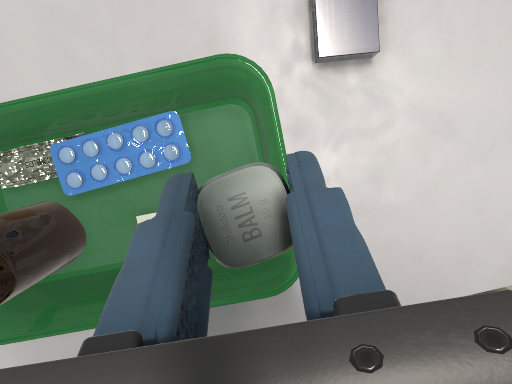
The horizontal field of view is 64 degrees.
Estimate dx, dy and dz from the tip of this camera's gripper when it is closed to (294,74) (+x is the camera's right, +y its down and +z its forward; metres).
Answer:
(0.031, -0.084, 0.134)

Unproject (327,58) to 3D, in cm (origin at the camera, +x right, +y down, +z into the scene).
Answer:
(4.8, -8.9, 27.1)

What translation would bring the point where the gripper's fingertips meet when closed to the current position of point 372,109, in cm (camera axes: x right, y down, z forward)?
(8.6, -6.0, 13.5)

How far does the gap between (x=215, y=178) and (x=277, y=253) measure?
0.034 m

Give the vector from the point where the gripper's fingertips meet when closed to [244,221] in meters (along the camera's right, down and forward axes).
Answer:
(0.000, 0.009, -0.013)

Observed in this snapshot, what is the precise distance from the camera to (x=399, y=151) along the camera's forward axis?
0.291 m

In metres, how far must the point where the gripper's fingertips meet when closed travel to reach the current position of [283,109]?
0.152

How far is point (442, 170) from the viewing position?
292 millimetres

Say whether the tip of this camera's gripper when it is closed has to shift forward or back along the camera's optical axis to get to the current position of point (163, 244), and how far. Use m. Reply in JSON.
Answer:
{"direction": "back", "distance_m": 0.044}

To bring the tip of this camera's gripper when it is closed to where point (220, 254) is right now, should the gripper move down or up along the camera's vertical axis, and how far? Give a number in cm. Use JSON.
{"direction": "down", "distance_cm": 2.1}

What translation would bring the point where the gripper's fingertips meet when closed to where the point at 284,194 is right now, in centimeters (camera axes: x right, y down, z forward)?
(1.3, 0.0, -1.4)

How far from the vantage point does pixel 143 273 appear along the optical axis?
0.100m

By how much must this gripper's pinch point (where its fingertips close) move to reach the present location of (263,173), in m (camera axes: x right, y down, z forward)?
(0.006, -0.007, -0.014)

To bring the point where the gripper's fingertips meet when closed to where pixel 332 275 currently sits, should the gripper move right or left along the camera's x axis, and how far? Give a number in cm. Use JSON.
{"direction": "right", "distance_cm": 2.0}

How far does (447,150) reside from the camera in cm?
29.0

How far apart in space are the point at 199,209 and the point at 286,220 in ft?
0.100

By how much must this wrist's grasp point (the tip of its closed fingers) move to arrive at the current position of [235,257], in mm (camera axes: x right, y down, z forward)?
(-3, 22, -12)

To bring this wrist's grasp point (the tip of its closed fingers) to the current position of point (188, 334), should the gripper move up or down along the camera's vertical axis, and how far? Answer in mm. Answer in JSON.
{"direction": "down", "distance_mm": 35}

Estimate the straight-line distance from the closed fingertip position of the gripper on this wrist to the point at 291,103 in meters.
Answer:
0.154

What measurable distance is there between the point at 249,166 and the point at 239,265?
0.114 feet
